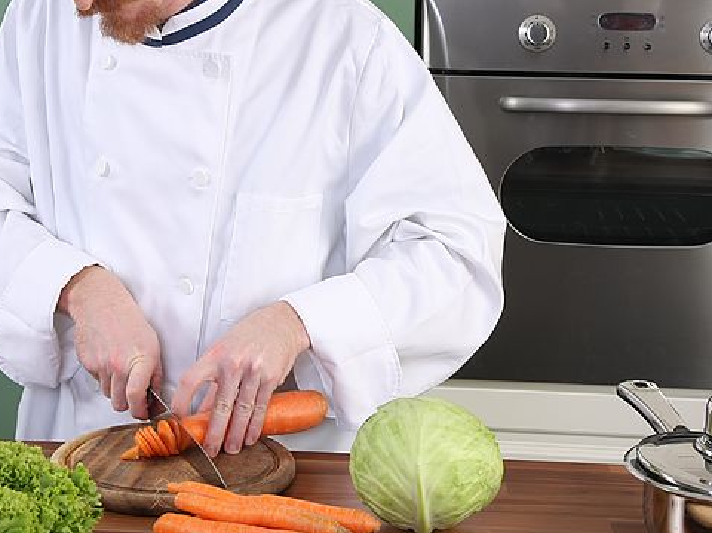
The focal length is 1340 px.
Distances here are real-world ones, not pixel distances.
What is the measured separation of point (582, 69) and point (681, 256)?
1.16 feet

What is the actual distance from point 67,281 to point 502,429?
95 cm

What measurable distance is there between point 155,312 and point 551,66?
84 cm

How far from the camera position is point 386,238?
66.6 inches

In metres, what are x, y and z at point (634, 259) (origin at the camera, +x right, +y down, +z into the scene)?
(0.46, -0.01, 2.27)

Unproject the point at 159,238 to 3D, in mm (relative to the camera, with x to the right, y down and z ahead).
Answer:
(-252, -36, 1704)

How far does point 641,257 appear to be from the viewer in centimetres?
226

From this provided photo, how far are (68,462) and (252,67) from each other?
0.63 metres

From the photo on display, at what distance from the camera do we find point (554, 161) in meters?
2.24

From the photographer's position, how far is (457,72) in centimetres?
220

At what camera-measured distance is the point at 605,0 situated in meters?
2.16

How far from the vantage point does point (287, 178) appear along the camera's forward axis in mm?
1711

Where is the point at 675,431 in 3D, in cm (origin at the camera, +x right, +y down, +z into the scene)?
(28, 15, 121)

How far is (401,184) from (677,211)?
30.1 inches

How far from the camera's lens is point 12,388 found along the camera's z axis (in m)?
2.21

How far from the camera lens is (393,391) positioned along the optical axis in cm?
159

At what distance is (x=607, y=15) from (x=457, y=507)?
118 cm

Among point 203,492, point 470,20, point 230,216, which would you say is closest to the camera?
point 203,492

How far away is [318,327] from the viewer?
1.51 m

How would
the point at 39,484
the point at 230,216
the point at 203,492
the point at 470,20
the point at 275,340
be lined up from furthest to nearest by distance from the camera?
the point at 470,20 > the point at 230,216 > the point at 275,340 > the point at 203,492 > the point at 39,484

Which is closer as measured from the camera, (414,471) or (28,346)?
(414,471)

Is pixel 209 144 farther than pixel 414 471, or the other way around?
pixel 209 144

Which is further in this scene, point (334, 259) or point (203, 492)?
point (334, 259)
